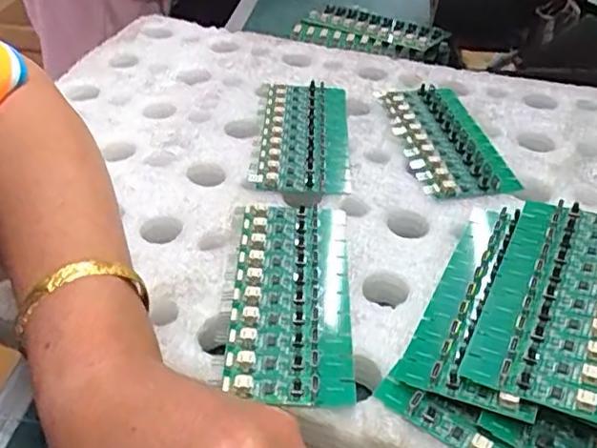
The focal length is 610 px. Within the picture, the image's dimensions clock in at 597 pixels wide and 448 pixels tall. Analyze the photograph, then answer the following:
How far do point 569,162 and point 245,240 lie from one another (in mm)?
242

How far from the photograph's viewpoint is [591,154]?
1.429 feet

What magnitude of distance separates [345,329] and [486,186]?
0.515ft

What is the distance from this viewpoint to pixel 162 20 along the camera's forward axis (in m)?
0.598

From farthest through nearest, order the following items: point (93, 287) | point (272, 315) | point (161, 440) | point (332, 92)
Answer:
point (332, 92) → point (272, 315) → point (93, 287) → point (161, 440)

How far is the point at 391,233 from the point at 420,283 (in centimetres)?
4.4

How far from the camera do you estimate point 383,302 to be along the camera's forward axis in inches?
13.00

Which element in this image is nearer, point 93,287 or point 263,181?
point 93,287

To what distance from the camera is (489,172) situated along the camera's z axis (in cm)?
41.1

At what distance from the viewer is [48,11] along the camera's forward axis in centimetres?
87.2

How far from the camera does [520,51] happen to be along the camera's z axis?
0.588 metres

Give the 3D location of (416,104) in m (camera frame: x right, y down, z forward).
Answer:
(0.093, -0.095, 0.483)

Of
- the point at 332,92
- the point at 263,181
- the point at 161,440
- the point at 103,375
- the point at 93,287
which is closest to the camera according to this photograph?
the point at 161,440

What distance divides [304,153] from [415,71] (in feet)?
0.574

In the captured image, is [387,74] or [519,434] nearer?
[519,434]

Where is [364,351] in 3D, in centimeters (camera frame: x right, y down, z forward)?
(3.3, 6.4, 30.7)

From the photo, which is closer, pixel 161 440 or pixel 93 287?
pixel 161 440

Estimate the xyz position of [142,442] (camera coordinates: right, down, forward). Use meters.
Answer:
(-0.049, 0.068, 0.190)

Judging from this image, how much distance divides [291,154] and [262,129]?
0.122 feet

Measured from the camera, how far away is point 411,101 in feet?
1.596

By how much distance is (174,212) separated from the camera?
1.254 feet

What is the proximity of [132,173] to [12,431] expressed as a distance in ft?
0.583

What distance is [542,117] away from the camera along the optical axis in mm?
485
